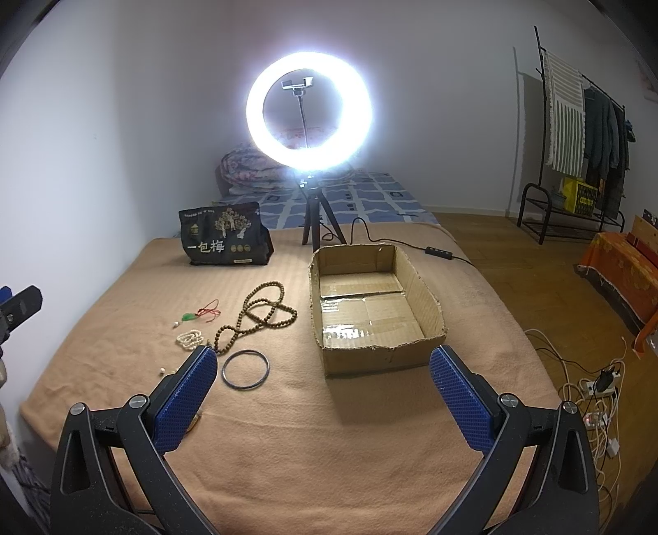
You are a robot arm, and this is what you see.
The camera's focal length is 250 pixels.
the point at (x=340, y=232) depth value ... 24.2 inches.
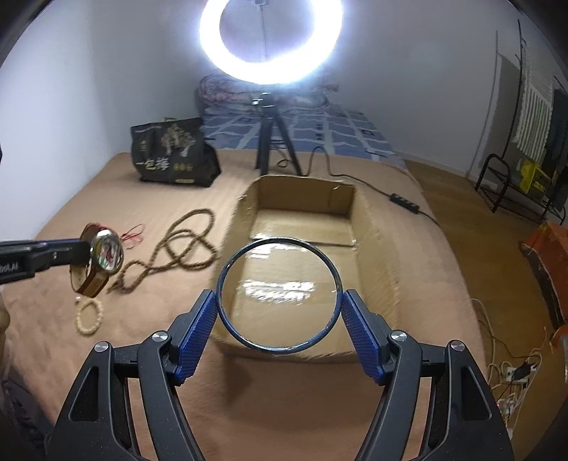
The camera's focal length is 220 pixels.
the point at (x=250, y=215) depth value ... 12.9 inches.
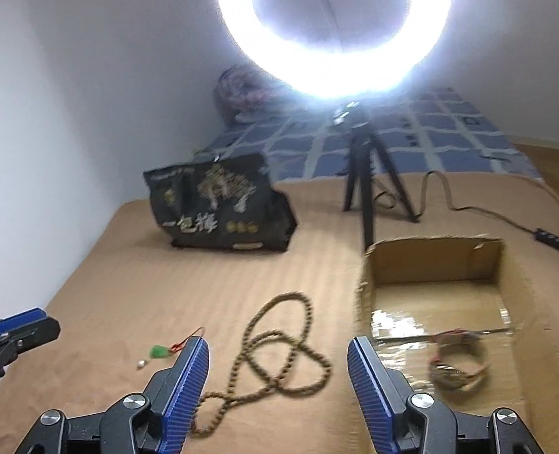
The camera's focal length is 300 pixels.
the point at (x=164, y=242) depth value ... 21.6 inches.
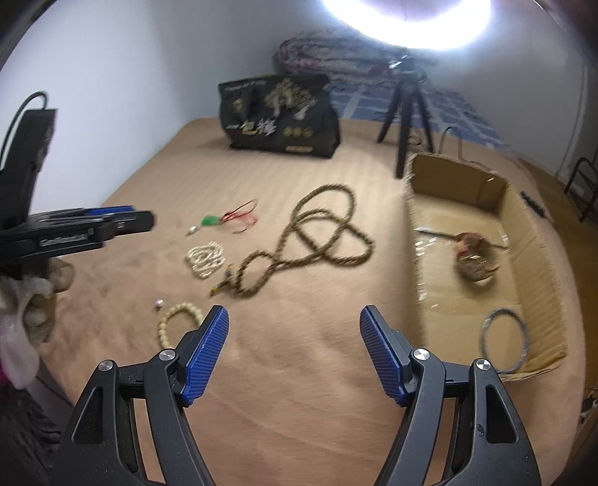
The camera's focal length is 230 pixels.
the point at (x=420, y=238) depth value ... 9.2 inches.
